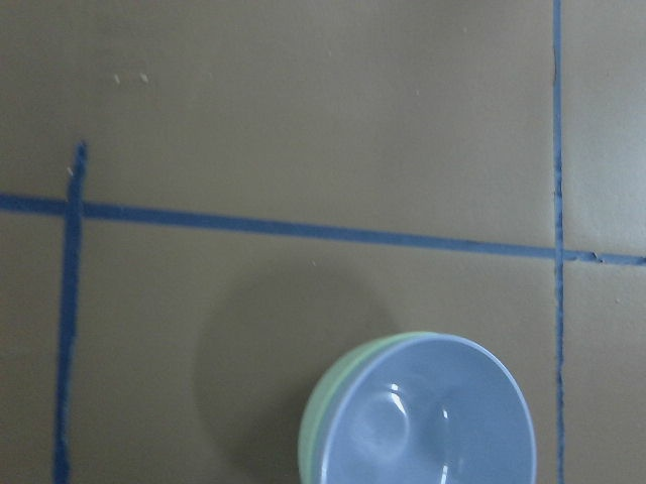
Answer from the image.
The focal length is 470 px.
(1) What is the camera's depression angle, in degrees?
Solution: 67 deg
